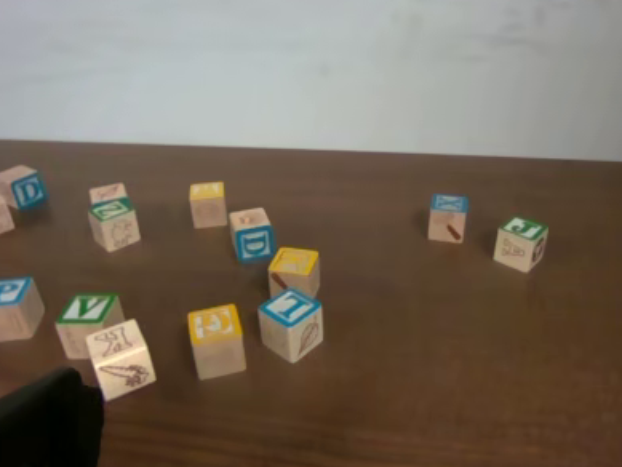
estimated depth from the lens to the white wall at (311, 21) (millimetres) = 562
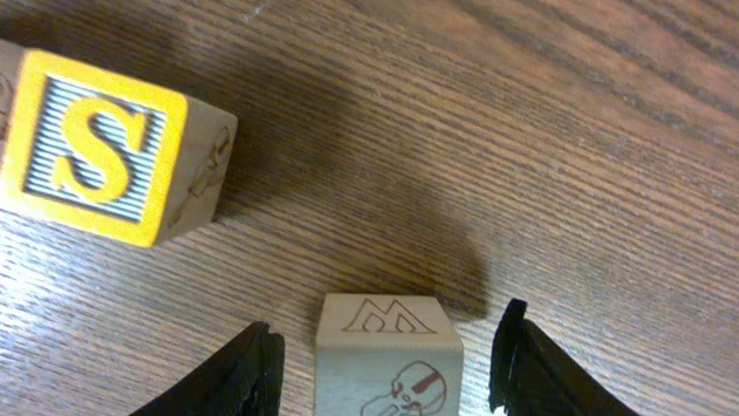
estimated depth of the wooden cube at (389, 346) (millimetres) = 78
